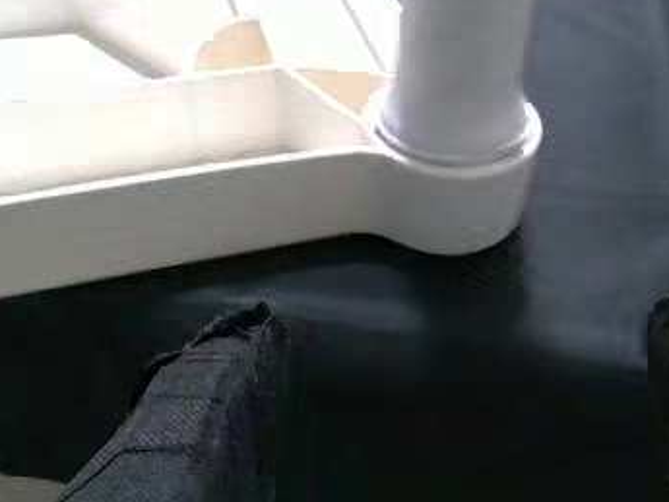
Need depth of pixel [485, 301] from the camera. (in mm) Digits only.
222
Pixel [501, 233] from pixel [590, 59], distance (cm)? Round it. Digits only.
13
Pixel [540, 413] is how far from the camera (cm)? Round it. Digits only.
21
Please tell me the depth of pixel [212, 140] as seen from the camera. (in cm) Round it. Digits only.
25
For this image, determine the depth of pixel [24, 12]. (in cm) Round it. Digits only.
32
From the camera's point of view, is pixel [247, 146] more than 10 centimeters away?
yes
